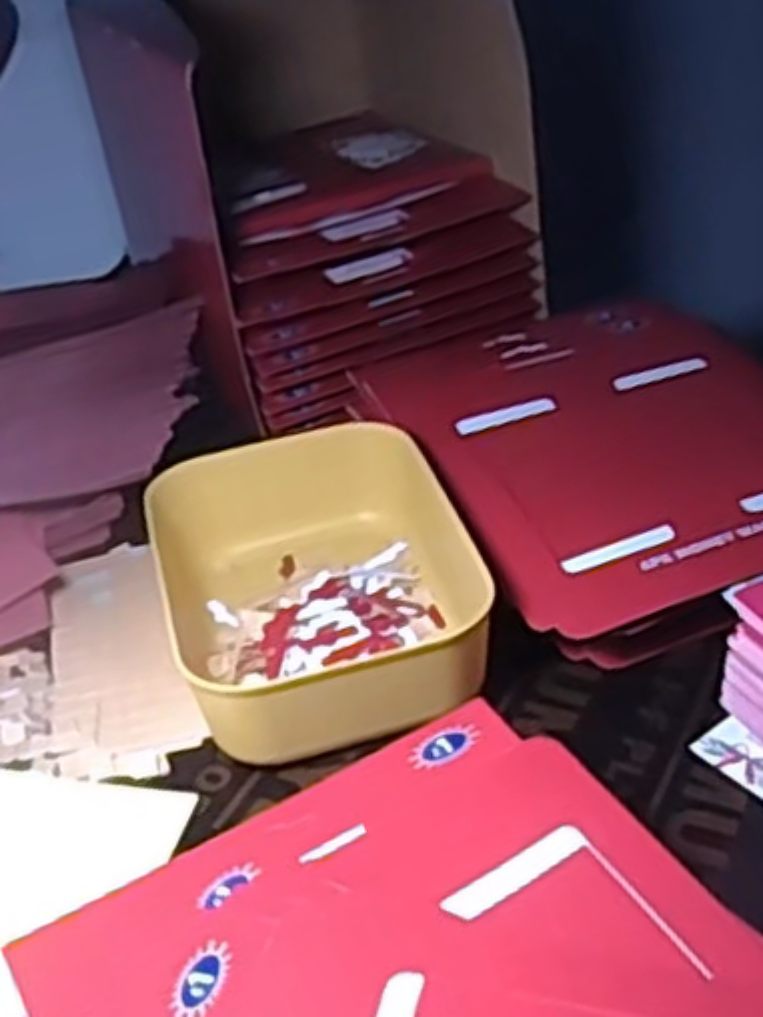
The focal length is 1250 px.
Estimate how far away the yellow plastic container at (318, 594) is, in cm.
60.9
